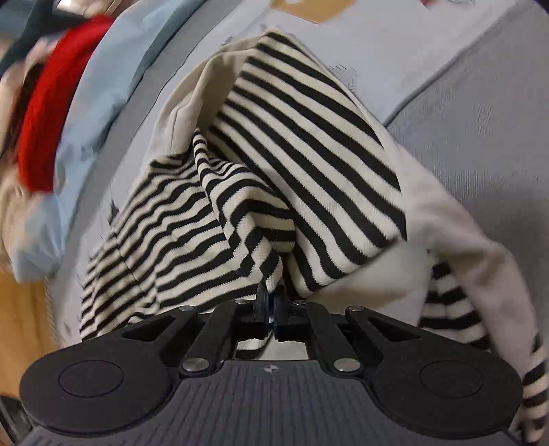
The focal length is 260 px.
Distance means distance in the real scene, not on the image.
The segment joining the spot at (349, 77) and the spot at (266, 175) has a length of 10.6 cm.
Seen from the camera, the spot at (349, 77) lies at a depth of 17.3 cm.
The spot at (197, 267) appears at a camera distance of 18.5 cm.
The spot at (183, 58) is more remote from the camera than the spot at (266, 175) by 14.1 cm.
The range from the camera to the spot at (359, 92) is 16.8 cm.
